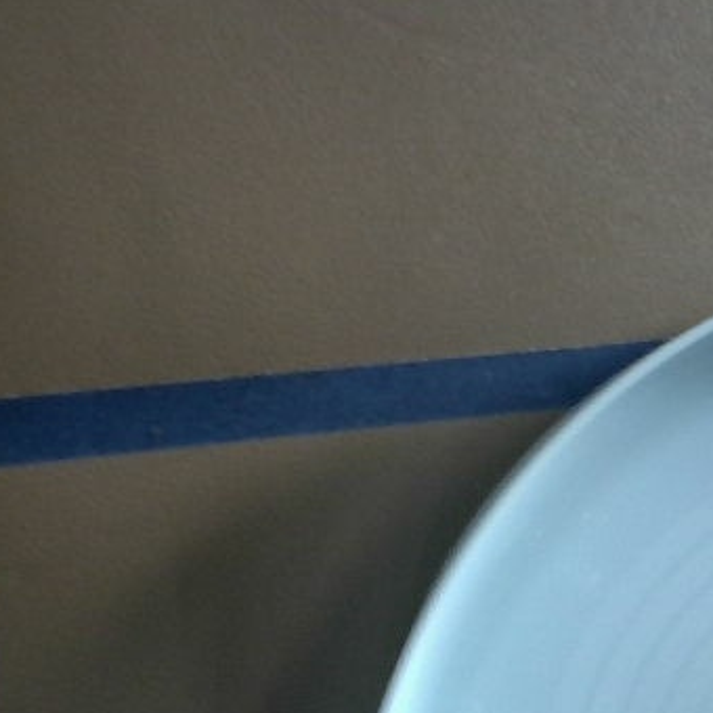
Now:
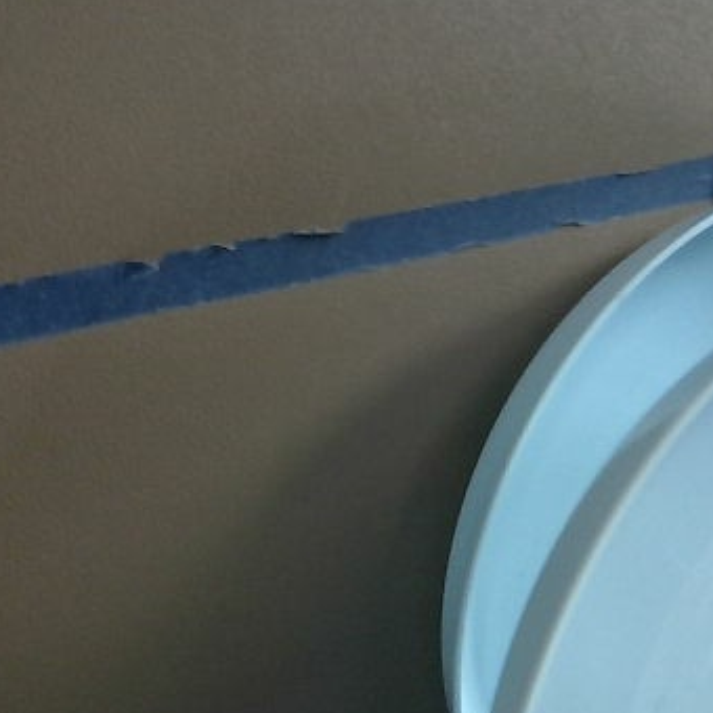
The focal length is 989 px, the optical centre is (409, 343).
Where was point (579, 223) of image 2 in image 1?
out of view
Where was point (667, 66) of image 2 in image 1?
out of view
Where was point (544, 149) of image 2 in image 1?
out of view
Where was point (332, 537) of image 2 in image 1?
out of view
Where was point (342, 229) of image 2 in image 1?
out of view
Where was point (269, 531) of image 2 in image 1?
out of view
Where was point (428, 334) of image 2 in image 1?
out of view
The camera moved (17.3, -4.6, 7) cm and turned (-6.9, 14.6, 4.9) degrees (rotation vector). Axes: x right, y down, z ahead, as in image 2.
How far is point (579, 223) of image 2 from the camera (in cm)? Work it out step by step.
In image 1: out of view, so can't triangulate
Depth by eye ≈ 20.6 cm
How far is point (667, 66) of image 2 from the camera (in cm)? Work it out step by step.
In image 1: out of view, so can't triangulate
Depth by eye ≈ 20.8 cm
